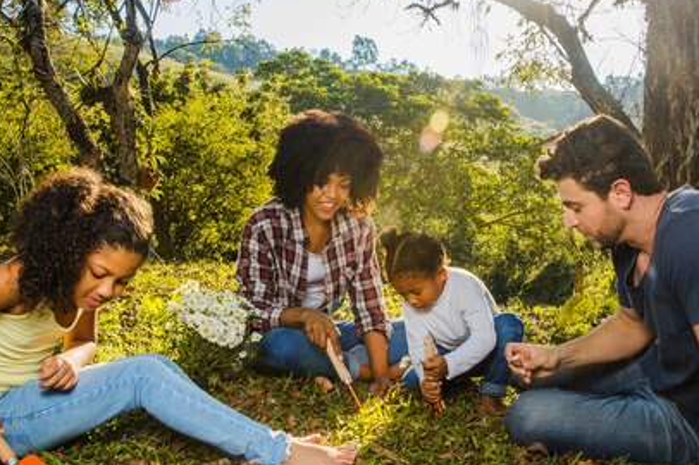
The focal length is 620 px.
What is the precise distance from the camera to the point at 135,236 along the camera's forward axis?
260cm

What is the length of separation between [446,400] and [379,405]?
0.43 m

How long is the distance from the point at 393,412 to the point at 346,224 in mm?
1233

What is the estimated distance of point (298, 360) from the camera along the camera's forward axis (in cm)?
392

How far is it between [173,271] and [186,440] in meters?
6.44

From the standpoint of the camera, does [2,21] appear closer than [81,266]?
No

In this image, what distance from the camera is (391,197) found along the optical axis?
27289mm

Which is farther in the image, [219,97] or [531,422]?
[219,97]

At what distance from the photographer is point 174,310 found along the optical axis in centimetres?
382

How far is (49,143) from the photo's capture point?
13.5m

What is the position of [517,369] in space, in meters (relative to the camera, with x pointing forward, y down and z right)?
(3.16, 0.71, 0.87)

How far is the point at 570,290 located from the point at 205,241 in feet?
32.7

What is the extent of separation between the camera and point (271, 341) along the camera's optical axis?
3.90 m

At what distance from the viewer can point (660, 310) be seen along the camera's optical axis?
2547mm

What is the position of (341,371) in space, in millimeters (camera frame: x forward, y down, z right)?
(3540, 798, -42)

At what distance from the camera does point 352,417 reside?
3527 mm

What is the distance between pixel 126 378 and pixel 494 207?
24.5 m

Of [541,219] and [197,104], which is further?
[541,219]

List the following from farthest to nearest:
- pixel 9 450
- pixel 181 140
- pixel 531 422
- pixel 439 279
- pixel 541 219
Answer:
pixel 541 219 > pixel 181 140 > pixel 439 279 > pixel 531 422 > pixel 9 450

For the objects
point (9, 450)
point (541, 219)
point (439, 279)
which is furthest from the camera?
point (541, 219)

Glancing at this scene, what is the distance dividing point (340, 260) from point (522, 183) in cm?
2285

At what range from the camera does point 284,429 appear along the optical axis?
338 centimetres

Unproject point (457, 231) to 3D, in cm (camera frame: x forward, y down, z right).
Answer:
(2406, -2, 421)
